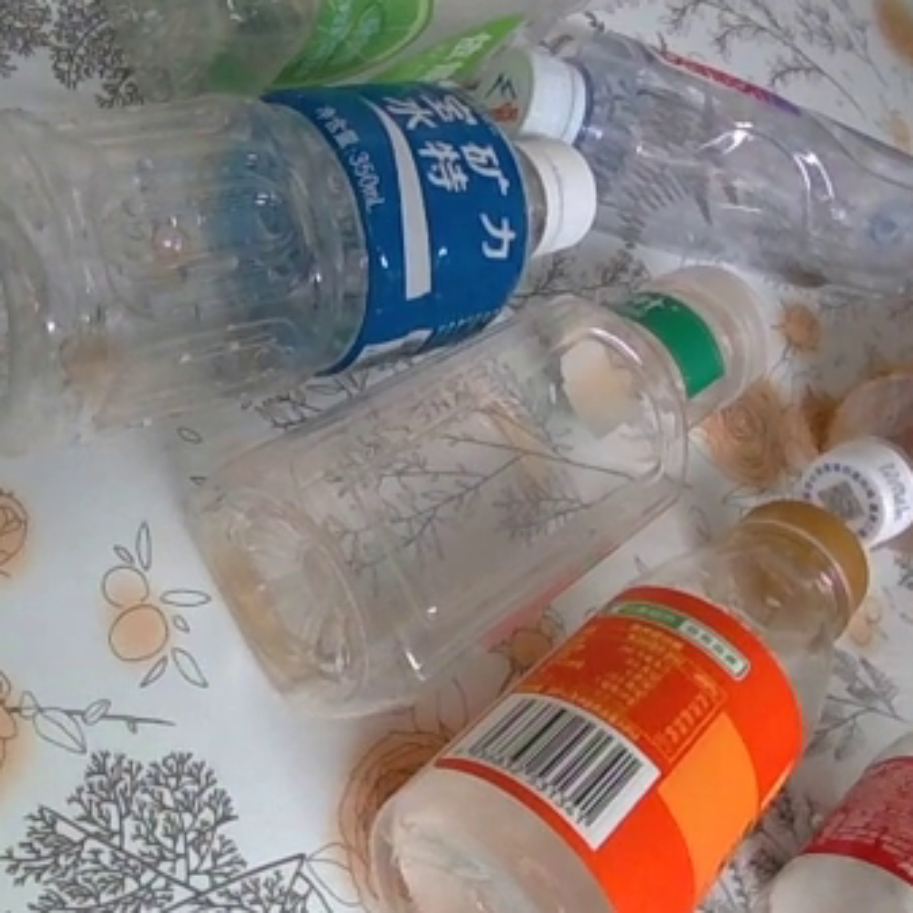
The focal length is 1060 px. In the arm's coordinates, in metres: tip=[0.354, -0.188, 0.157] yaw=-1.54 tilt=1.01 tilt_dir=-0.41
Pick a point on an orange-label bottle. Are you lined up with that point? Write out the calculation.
Orange-label bottle: at (648, 740)
Where the gripper would land, going straight down: (33, 791)
Gap right in the picture: about 0.103 m
Gap up in the picture: about 0.008 m
Picture right, in the arm's axes = (cos(yaw), sin(yaw)) = (cos(-1.54), sin(-1.54)) = (0.031, -1.000)
Picture up, in the arm's axes = (-sin(yaw), cos(yaw)) = (1.000, 0.031)
Move = gap right * picture right + gap up * picture up = 0.103 * (0.031, -1.000) + 0.008 * (1.000, 0.031) = (0.011, -0.103) m
Goal = tip + move = (0.354, -0.188) + (0.011, -0.103) = (0.365, -0.291) m
Length of the move = sqrt(0.011^2 + (-0.103)^2) = 0.104 m
Lined up (within 0.02 m)? 0.104 >= 0.02, so no
